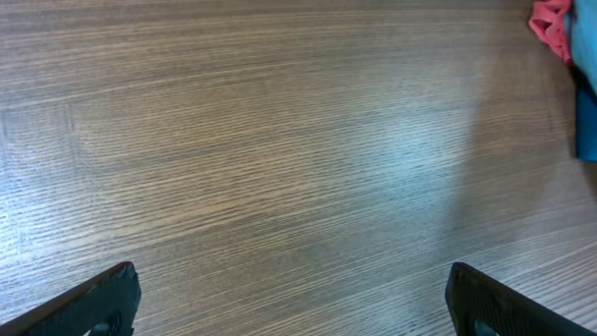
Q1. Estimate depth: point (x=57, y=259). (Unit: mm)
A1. 192

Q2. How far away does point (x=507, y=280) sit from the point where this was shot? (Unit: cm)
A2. 30

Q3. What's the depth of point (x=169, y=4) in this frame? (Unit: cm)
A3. 23

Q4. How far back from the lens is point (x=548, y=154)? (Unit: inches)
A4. 13

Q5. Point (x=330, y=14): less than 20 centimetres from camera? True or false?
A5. false

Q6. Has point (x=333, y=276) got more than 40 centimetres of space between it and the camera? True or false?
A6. false

